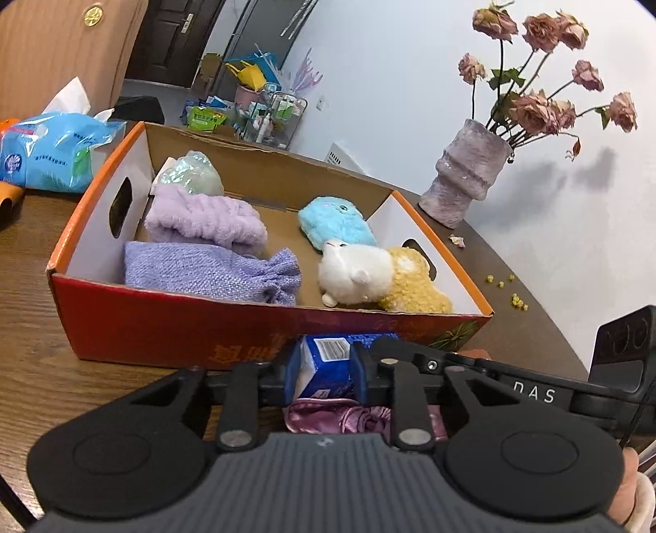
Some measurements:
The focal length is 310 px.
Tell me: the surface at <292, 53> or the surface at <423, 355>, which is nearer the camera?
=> The surface at <423, 355>, it seems.
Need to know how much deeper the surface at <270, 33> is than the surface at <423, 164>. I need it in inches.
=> It's 43.5 inches farther away.
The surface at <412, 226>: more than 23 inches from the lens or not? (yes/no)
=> No
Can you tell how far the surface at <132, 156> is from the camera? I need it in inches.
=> Its depth is about 8.4 inches.
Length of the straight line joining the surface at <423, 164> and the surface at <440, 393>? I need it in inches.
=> Around 41.8 inches.
